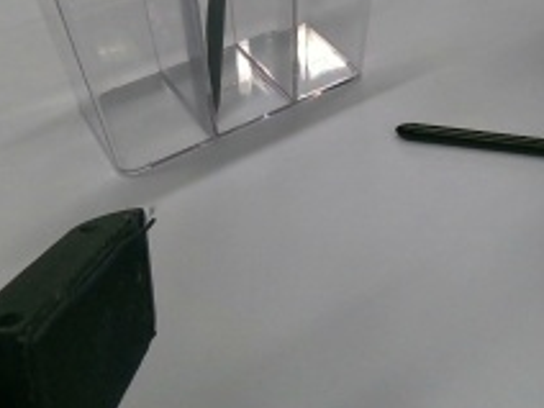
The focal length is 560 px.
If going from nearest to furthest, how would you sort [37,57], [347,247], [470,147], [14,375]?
[14,375], [347,247], [470,147], [37,57]

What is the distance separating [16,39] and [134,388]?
0.212 metres

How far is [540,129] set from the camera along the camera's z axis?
24.6 cm

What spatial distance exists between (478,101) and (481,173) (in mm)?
48

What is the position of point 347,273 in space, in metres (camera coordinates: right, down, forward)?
(0.028, 0.025, 0.203)

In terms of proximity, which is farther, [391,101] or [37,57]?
[37,57]

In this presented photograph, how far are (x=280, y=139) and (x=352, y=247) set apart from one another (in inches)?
2.56

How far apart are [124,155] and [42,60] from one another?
10.1 cm

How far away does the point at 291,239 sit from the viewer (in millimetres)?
213

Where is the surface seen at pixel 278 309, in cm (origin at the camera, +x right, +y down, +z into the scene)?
(0.3, 3.7, 19.4)

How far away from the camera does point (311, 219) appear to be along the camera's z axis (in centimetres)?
21.9

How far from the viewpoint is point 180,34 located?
20.3 centimetres

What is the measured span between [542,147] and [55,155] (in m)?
0.211

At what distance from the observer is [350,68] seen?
0.266m

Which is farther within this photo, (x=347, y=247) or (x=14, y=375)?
(x=347, y=247)

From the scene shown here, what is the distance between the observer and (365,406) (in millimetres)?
171

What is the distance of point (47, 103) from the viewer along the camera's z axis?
270 millimetres

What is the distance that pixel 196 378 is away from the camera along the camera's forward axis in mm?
180

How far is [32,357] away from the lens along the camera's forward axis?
0.214ft

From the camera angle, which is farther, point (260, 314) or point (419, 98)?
point (419, 98)

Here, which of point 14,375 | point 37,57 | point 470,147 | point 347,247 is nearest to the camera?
point 14,375

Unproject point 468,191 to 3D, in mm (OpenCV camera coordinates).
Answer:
(81, -5, 225)

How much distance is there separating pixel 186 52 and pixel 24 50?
0.133 meters
